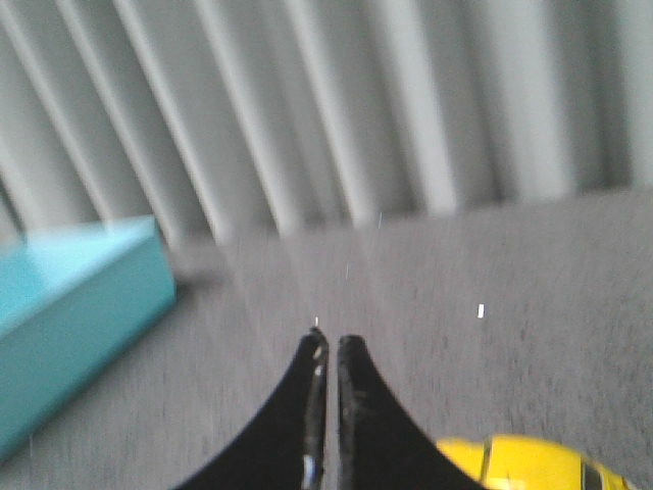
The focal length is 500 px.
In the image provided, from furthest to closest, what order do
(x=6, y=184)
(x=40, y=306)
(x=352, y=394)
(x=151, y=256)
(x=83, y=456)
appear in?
(x=6, y=184) → (x=151, y=256) → (x=40, y=306) → (x=83, y=456) → (x=352, y=394)

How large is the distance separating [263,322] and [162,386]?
0.114m

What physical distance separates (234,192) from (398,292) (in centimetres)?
35.8

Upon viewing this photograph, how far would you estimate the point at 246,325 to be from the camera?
527 millimetres

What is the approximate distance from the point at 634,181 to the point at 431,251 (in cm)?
27.0

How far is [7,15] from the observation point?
27.93 inches

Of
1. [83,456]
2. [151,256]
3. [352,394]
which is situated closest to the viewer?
[352,394]

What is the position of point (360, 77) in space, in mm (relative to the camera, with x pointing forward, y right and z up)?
(633, 38, 199)

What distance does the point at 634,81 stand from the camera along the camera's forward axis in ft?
1.852

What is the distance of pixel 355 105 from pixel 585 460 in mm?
490

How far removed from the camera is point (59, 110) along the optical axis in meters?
0.756

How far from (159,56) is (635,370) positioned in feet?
2.105

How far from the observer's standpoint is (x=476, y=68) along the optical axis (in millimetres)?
613

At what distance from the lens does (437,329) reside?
43.2 centimetres

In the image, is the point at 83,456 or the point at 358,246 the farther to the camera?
the point at 358,246

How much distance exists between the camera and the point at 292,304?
21.27 inches

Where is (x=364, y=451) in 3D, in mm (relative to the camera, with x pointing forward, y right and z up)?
(69, 5, -30)

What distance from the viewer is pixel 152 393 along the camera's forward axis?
455mm

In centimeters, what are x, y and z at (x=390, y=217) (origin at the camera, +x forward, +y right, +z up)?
(70.1, 8.4, 2.3)

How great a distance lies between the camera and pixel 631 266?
17.35 inches

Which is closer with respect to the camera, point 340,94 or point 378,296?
point 378,296

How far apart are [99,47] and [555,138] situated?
2.020 feet

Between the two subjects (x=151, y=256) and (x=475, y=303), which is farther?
(x=151, y=256)
